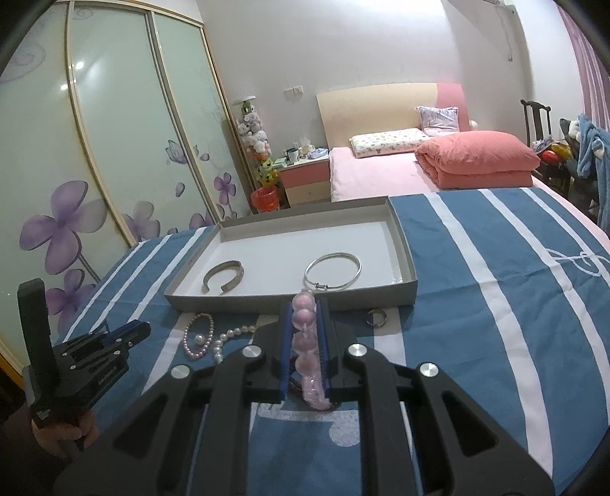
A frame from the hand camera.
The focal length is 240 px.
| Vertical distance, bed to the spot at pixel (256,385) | 0.13 metres. |
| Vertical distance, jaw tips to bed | 0.10 metres. |
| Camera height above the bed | 0.20 metres. |
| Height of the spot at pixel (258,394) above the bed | 0.13 metres. |
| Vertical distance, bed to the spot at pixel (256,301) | 0.03 metres. |
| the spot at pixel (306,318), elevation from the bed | 0.11 metres. |
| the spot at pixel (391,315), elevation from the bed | 0.00 metres. |
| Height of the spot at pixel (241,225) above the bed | 0.02 metres. |
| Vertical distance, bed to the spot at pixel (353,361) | 0.12 metres. |
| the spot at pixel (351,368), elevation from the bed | 0.12 metres. |
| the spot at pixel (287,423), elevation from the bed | 0.00 metres. |
